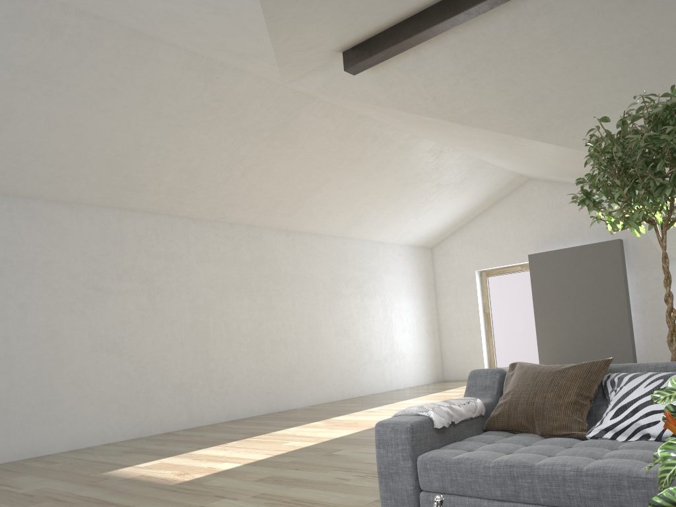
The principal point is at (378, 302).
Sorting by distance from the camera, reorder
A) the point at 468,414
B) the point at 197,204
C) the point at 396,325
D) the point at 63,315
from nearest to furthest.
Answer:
1. the point at 468,414
2. the point at 63,315
3. the point at 197,204
4. the point at 396,325

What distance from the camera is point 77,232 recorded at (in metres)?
6.71

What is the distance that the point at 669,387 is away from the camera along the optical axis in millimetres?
995

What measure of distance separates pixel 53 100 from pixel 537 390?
5.04 meters

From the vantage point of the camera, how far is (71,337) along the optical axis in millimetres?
6534

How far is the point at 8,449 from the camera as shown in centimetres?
594

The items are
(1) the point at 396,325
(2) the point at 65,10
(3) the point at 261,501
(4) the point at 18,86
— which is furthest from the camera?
(1) the point at 396,325

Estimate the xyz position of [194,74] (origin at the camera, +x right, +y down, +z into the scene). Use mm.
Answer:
(-1771, -2192, 5636)

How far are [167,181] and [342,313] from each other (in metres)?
3.91

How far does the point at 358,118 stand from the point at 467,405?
17.4 feet

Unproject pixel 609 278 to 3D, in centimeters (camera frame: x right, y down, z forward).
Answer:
(380, -39, 964)

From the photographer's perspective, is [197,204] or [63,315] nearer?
[63,315]

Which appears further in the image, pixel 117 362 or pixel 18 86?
pixel 117 362

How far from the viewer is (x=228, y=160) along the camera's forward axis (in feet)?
23.1

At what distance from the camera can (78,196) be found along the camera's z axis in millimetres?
6634

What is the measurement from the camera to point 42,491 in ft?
14.2

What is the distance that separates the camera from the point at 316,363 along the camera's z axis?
937 centimetres

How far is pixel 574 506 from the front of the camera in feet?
6.48

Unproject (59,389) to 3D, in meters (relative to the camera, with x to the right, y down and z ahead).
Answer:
(-3.47, 0.95, 6.38)

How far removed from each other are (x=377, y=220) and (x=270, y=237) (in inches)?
80.8

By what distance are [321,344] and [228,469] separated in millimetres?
4992

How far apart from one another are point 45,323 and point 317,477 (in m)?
4.07

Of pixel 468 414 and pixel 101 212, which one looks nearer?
pixel 468 414
